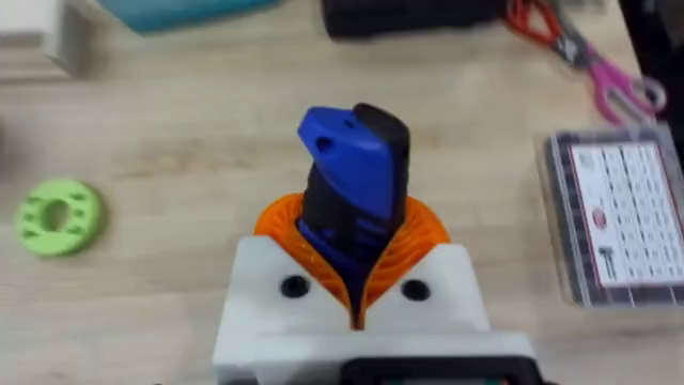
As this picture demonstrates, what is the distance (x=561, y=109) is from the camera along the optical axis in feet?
1.666

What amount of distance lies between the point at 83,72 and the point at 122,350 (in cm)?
35.8

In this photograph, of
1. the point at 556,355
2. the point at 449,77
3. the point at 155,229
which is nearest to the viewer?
the point at 556,355

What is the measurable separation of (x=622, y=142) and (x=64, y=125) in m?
0.694

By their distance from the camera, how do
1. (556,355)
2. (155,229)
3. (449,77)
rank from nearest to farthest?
(556,355) → (155,229) → (449,77)

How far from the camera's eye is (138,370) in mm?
412

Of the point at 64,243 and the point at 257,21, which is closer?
the point at 64,243

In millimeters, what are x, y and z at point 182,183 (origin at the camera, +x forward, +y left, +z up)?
(477, 200, 4)

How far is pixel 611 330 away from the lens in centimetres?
42.3

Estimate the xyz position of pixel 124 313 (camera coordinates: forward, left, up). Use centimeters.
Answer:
(43.0, 24.5, -14.0)

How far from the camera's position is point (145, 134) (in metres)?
0.496

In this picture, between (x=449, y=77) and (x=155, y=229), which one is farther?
(x=449, y=77)

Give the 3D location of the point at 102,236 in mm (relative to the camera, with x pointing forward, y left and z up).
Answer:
(456, 286, -59)

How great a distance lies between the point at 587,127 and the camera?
1.638ft

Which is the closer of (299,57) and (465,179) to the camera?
(465,179)

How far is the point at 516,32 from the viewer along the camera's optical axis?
54.0 centimetres

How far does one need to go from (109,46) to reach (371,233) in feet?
1.773

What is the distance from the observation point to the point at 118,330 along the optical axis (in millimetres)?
425

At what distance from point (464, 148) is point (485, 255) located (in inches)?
5.29

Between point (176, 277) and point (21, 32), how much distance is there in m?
0.355

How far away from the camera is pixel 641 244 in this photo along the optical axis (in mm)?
420

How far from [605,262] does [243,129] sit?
0.442m

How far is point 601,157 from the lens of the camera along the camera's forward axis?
0.455m
